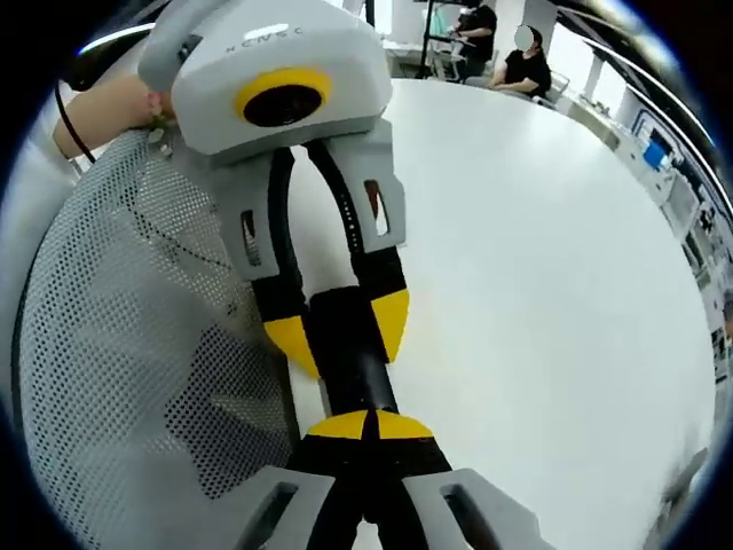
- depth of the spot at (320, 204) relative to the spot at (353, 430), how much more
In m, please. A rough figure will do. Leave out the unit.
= 0.13
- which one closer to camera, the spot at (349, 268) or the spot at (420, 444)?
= spot at (420, 444)
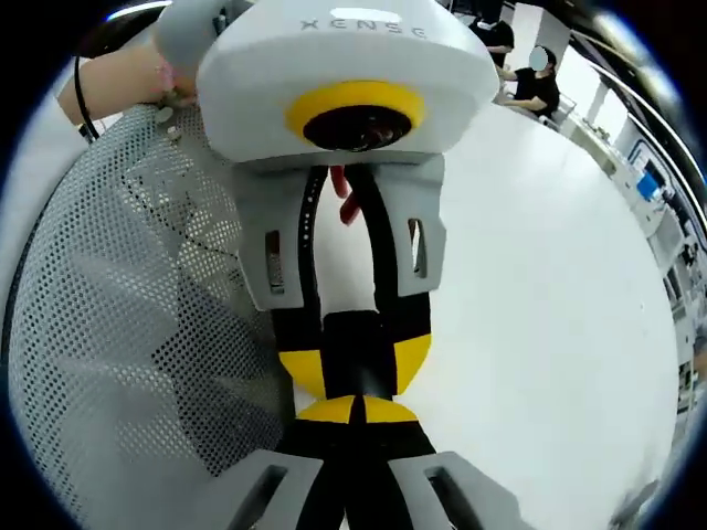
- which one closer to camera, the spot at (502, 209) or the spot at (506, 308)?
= spot at (506, 308)
